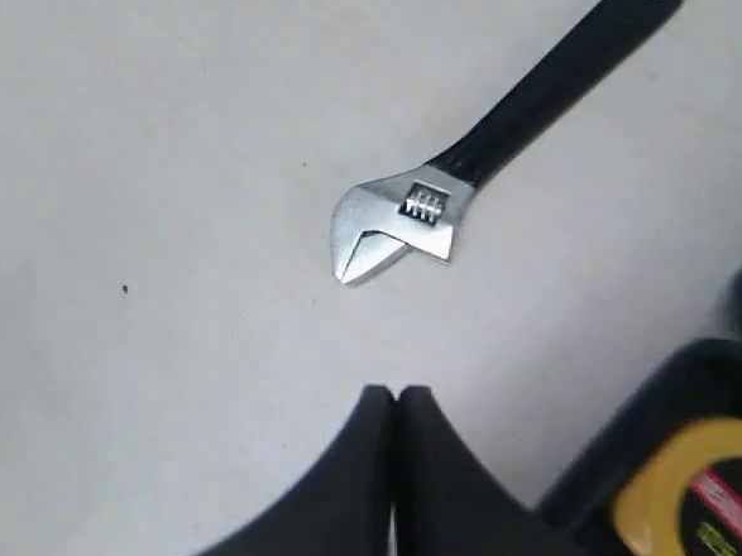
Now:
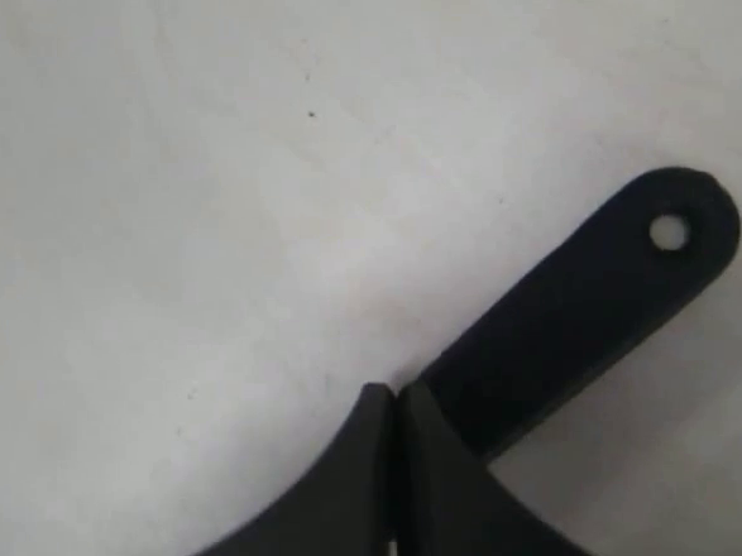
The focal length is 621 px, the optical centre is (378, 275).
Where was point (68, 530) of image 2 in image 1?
[148, 404]
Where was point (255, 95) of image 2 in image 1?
[246, 175]
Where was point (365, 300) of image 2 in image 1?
[303, 269]
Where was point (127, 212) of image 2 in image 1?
[180, 237]
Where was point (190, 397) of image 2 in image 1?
[214, 327]
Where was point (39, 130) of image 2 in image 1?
[134, 200]
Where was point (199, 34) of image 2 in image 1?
[217, 148]
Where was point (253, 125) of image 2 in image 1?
[245, 190]
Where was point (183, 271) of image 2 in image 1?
[210, 263]
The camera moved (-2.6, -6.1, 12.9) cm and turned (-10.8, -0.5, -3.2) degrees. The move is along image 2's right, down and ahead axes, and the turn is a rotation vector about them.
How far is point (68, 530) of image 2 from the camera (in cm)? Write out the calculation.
In image 1: (148, 404)
Lens distortion: small
With the camera's turn undone = (148, 404) rotated by (10.8, 0.5, 3.2) degrees = (155, 272)
Disparity in y = 272 − 530 = -258 px
Pixels from centre = 272 − 275 = -3 px
Depth = (focal length × move down − pixels from centre × move ahead) ÷ disparity = (621 × (-6.1) − (-3) × 12.9) ÷ (-258) = (-3788.1 − (-38.7)) ÷ (-258) = -3749.4 ÷ (-258) = 14.5 cm
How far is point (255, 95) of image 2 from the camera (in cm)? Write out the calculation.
In image 1: (246, 175)
Lens distortion: small
With the camera's turn undone = (246, 175) rotated by (10.8, 0.5, 3.2) degrees = (254, 42)
Disparity in y = 42 − 95 = -53 px
Pixels from centre = 42 − 275 = -233 px
Depth = (focal length × move down − pixels from centre × move ahead) ÷ disparity = (621 × (-6.1) − (-233) × 12.9) ÷ (-53) = (-3788.1 − (-3005.7)) ÷ (-53) = -782.4 ÷ (-53) = 14.8 cm
